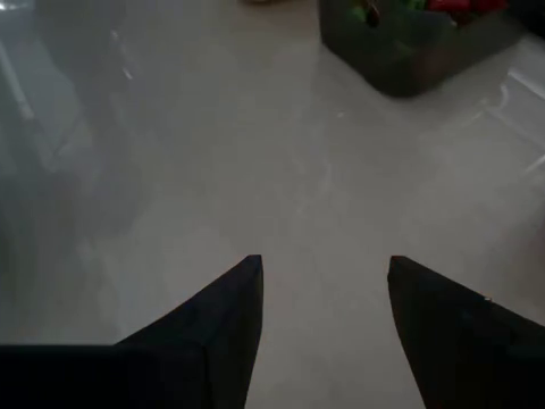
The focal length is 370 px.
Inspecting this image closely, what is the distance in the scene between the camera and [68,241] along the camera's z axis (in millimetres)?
253

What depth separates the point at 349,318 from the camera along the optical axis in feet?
0.69

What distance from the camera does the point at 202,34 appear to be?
1.199 ft

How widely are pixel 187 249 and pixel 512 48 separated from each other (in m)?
0.34

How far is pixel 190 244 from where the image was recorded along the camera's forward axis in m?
0.24

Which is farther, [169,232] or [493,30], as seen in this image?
[493,30]

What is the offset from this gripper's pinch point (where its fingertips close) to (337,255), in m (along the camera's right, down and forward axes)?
(0.025, 0.013, 0.125)

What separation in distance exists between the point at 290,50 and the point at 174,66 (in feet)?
0.35

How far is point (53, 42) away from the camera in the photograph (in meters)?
0.37

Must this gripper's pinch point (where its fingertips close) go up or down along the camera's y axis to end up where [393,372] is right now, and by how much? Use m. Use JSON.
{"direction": "down", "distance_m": 0.071}

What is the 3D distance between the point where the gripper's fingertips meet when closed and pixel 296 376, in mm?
115

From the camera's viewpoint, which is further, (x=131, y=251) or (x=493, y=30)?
(x=493, y=30)

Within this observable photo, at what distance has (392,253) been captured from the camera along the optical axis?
230 millimetres

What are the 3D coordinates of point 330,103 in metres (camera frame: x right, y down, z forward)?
(0.049, -0.084, 0.306)

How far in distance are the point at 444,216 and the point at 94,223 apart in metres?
0.24

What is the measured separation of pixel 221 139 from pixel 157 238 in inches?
3.66

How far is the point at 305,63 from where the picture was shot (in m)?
0.34

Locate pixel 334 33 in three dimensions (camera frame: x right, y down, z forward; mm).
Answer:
(55, -151, 321)

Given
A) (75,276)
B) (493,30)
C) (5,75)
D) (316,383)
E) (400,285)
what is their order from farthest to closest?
(5,75)
(493,30)
(75,276)
(316,383)
(400,285)

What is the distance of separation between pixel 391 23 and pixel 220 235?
0.628ft

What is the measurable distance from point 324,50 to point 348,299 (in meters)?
0.24

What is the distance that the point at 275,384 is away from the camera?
0.20 metres

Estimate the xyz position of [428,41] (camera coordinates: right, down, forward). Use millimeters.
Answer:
(111, -116, 254)

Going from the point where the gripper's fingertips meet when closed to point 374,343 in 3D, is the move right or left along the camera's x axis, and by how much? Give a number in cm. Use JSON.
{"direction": "right", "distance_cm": 4.0}

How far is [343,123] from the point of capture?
0.29 metres

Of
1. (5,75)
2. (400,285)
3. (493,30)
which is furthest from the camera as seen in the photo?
(5,75)

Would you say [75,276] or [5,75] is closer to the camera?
[75,276]
